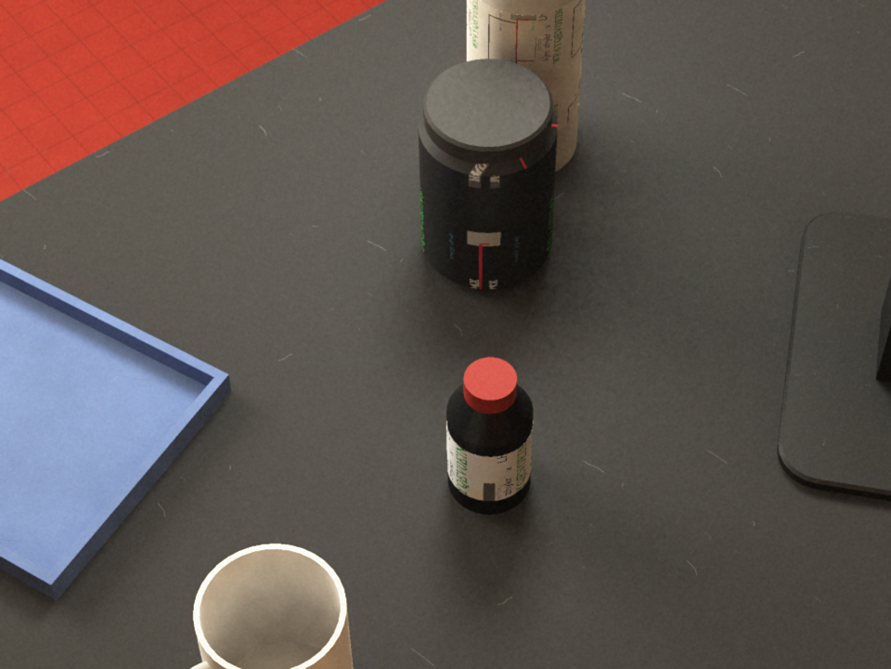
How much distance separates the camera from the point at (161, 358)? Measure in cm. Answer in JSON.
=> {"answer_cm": 120.5}
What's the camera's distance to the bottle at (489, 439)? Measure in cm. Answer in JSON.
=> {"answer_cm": 108.3}
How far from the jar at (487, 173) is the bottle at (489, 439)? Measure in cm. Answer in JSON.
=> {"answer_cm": 17.2}
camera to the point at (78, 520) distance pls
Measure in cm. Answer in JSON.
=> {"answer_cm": 113.7}
